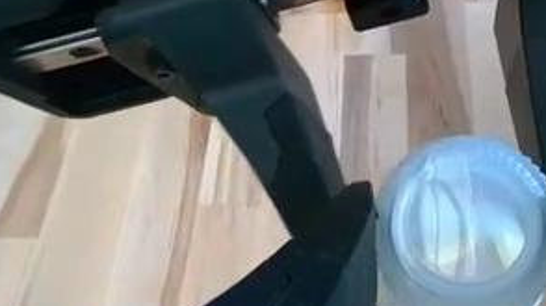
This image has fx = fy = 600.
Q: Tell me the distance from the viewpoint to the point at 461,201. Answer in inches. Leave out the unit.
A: 3.9
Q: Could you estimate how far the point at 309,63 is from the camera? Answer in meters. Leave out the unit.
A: 0.426
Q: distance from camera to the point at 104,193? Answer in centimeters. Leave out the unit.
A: 41.0
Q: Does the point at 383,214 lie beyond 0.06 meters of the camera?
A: yes
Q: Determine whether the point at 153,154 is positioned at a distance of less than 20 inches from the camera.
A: yes
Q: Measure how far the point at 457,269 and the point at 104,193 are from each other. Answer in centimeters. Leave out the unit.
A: 33.9
